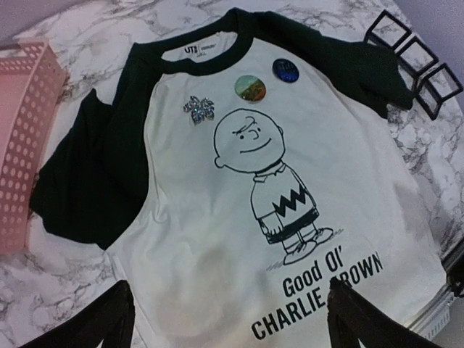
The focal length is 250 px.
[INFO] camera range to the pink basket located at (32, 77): 22 cm.
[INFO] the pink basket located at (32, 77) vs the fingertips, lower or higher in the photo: Higher.
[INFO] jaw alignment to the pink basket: Left 24 cm and up 10 cm.
